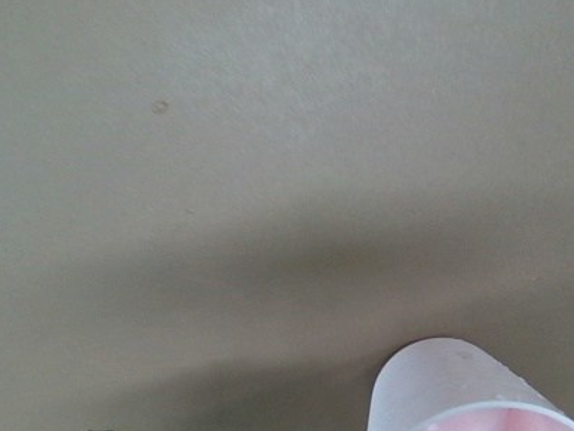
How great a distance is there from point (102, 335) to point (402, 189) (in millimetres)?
139

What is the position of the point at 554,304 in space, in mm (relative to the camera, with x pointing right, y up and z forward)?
(111, -37, 223)

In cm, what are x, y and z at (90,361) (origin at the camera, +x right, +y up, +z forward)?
(-8.3, -6.2, 23.8)

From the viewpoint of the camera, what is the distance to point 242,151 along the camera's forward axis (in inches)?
8.76

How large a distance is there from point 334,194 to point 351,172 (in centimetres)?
1.1

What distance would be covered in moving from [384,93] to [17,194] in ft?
0.50

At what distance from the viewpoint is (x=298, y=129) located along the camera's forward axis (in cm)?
22.0

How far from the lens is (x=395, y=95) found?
21.6 cm

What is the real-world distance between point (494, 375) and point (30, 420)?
19.5 centimetres

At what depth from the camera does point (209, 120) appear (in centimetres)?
22.2

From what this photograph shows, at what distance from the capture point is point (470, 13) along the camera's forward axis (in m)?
0.21

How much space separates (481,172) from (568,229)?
4.3cm

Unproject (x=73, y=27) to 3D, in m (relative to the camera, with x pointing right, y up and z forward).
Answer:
(-0.082, 0.072, 0.220)

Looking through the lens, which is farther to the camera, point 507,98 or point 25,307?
point 25,307

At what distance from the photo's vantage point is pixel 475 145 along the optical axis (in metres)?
0.22

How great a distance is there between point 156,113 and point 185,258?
59mm

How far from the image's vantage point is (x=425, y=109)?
0.709 ft

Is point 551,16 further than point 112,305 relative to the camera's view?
No

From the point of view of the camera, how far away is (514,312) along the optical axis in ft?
0.73

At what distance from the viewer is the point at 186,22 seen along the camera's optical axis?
0.714 feet

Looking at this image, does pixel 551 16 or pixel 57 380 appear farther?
pixel 57 380
